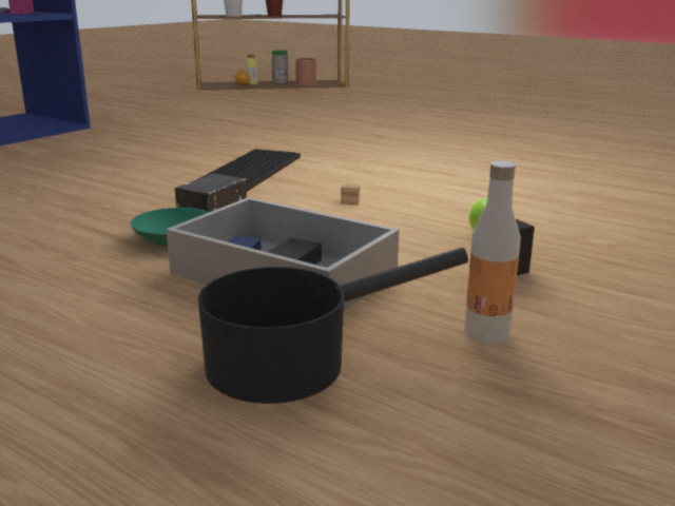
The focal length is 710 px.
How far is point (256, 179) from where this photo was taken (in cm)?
158.7

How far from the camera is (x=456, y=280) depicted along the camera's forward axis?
1.110 meters

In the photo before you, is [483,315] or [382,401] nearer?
[382,401]

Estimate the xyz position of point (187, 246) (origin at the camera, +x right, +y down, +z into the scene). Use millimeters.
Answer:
(-229, -10, 1086)

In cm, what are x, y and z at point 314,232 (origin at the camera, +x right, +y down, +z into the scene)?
(-3.8, -3.4, 119.0)

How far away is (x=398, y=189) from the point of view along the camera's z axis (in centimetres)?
157.4

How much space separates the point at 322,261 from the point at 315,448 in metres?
0.487

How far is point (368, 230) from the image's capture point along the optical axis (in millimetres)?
1129

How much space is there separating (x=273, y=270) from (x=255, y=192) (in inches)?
25.94

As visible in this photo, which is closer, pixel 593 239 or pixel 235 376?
pixel 235 376

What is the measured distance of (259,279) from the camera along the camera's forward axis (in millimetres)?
912

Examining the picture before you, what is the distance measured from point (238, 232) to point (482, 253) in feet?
1.644

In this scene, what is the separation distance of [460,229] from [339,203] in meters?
0.272

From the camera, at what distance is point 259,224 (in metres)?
1.251

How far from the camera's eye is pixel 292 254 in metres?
1.117

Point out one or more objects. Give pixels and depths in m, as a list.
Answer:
- pot (287,349): 0.768 m
- bottle (494,261): 0.881 m
- box (211,192): 1.324 m
- block (350,193): 1.457 m

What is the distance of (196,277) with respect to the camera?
1.097m

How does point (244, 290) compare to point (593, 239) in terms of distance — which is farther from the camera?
point (593, 239)
